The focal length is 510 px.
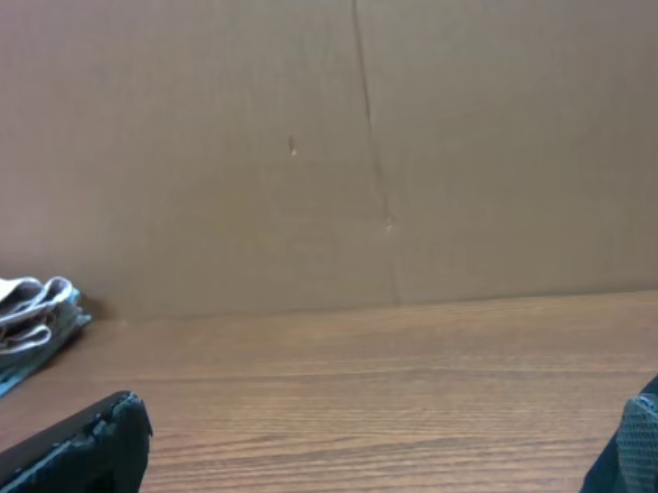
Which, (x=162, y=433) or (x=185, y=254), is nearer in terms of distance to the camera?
(x=162, y=433)

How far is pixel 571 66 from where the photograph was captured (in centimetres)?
49.2

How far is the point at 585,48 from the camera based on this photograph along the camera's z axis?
0.481 meters

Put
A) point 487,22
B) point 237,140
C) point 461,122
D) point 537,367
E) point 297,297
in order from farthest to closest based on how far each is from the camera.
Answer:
1. point 297,297
2. point 237,140
3. point 461,122
4. point 487,22
5. point 537,367

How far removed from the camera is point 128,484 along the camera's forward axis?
3.67 inches

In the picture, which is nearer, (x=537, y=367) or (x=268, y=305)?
(x=537, y=367)

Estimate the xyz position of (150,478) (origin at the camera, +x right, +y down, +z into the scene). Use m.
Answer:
(-0.147, 0.193, 0.440)

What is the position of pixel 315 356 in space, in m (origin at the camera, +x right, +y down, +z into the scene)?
(-0.014, 0.124, 0.576)

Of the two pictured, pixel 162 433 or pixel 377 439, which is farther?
pixel 162 433

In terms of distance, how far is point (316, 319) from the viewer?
669 mm

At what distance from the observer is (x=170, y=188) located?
0.683 metres

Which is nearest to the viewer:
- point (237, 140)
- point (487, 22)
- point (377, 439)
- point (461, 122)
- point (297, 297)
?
point (377, 439)

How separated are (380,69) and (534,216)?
244 millimetres

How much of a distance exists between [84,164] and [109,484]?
694mm

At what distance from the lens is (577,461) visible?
1.151ft

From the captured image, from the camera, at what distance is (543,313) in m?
0.559

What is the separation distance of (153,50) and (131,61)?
0.111 ft

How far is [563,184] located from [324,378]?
1.112ft

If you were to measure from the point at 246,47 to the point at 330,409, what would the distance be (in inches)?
15.84

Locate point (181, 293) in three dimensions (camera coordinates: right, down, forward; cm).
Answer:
(-20.9, 6.6, 75.0)

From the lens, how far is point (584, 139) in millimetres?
517

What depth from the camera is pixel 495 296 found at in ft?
2.032

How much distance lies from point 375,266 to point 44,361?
0.452m
